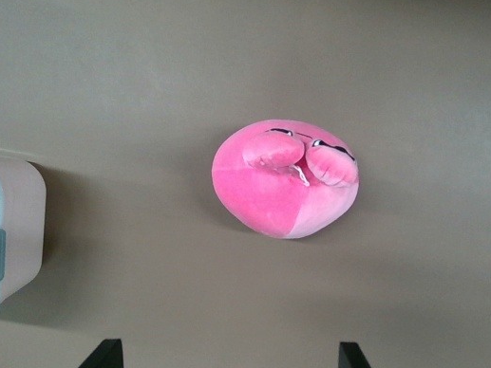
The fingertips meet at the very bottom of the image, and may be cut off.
Counting only the direction the gripper points, the plush at x=285, y=175 is ahead of the jaw tips by 22.9 cm.
Lining up the fingers on the plush at x=285, y=175 means moving them 4.1 cm right and 7.7 cm up.
